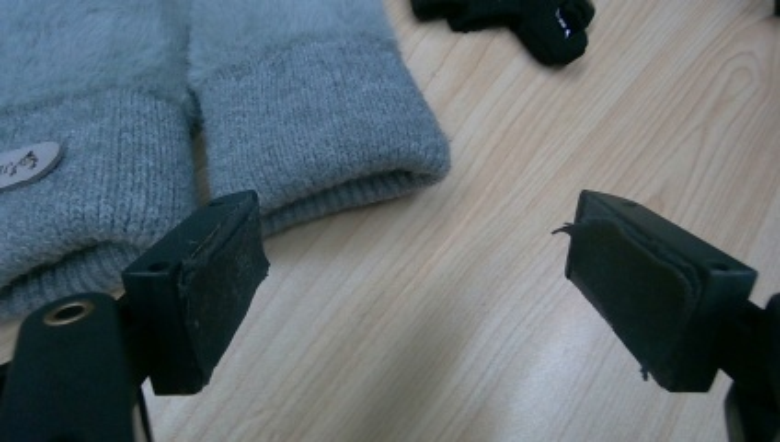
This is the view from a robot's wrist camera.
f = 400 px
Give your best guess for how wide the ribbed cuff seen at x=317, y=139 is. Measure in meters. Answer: Maybe 0.085 m.
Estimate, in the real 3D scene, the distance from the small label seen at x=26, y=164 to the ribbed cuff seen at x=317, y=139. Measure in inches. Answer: I get 3.8 in.
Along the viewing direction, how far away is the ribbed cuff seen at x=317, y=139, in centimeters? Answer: Its depth is about 14.1 cm.
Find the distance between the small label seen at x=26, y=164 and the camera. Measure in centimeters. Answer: Around 13.1 cm.
